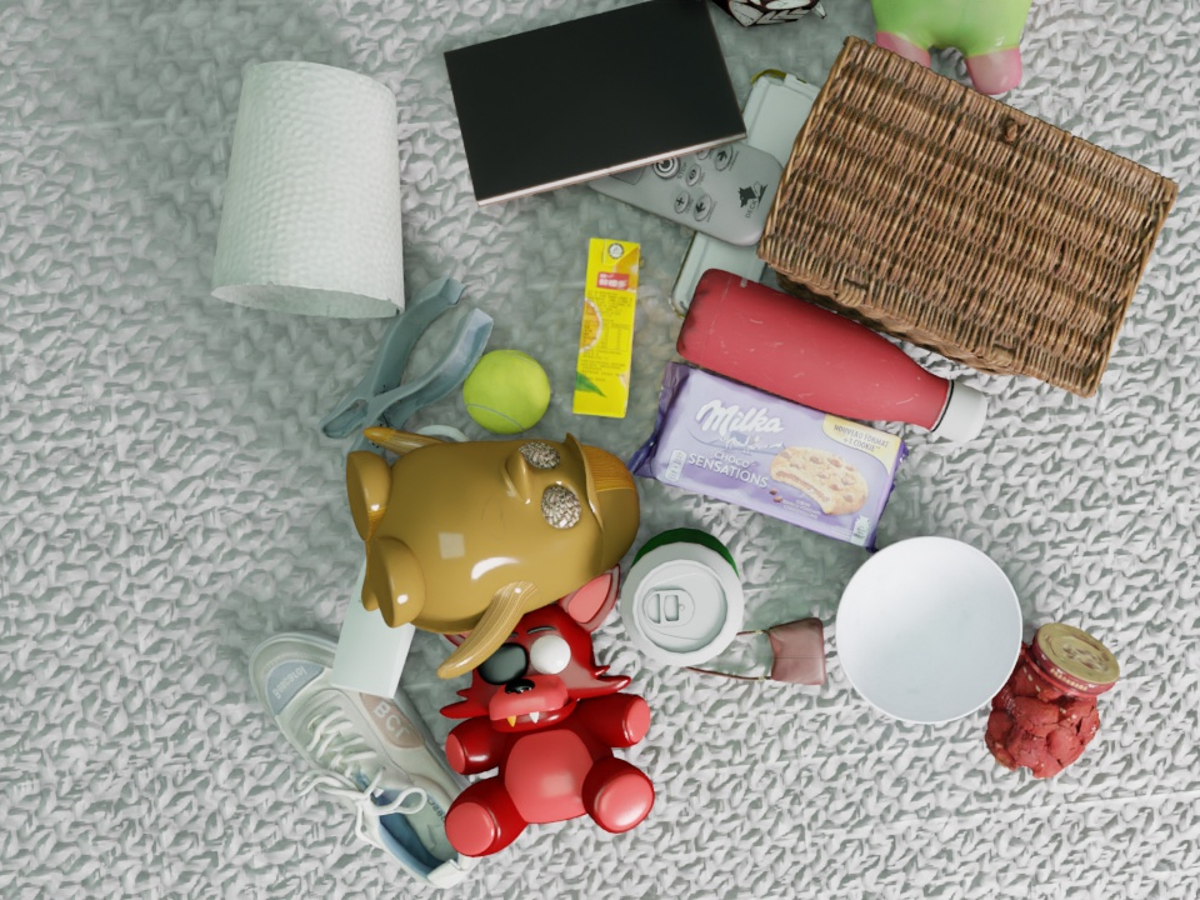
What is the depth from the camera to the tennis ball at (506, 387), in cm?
88.4
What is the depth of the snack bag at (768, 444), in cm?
90.5
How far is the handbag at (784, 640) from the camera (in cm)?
92.8
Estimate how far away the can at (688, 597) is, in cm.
86.2
